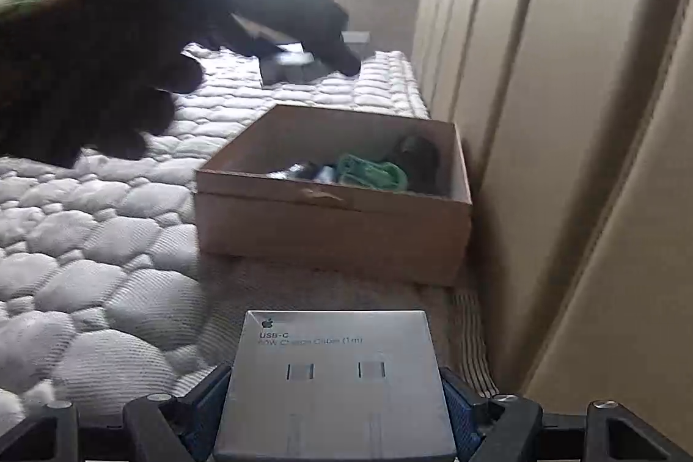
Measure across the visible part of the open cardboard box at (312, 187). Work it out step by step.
Real size ≈ 19.3 cm
Edge pixels: (197, 173), (473, 208)
Apparent size = √((473 − 197)² + (208 − 173)²) = 278 px
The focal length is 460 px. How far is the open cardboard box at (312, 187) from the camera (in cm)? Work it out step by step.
Distance = focal length × real size / apparent size = 460 × 19.3 / 278 = 31.9 cm
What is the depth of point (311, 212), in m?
0.31
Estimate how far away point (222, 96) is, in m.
0.75
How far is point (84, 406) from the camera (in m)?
0.21
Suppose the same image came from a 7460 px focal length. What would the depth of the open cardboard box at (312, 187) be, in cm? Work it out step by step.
Distance = focal length × real size / apparent size = 7460 × 19.3 / 278 = 517.9 cm
